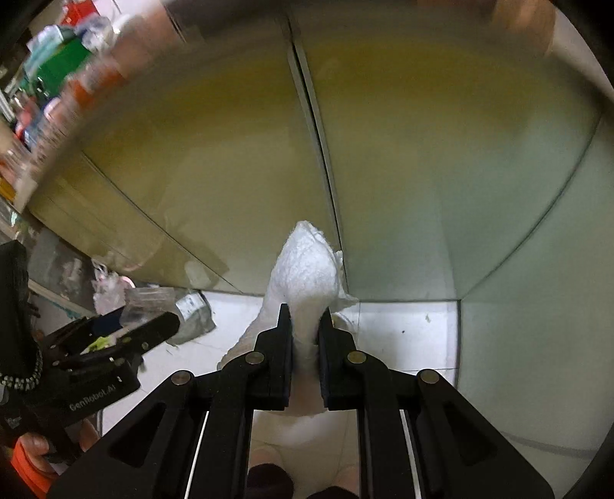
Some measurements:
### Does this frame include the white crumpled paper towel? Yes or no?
yes

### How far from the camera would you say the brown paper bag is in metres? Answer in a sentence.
I'd need a view that shows the brown paper bag, and this one doesn't.

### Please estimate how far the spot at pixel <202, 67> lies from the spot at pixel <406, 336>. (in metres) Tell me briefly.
roughly 0.682m

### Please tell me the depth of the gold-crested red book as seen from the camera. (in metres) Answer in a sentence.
No gold-crested red book in view, so I can't say.

